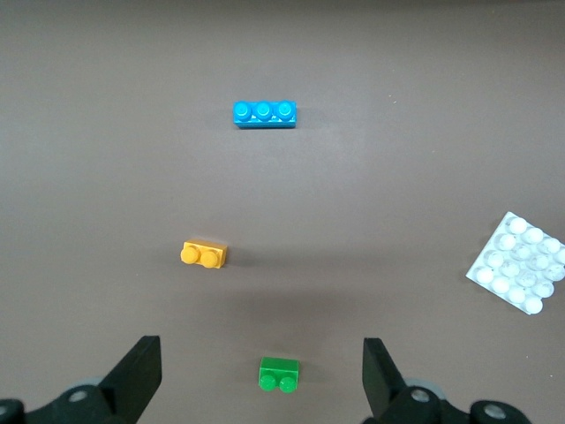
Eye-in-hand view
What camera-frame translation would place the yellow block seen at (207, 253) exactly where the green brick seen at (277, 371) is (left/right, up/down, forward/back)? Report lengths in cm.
10.8 cm right; 19.2 cm down; 2.5 cm forward
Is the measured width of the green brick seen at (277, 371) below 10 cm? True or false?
true
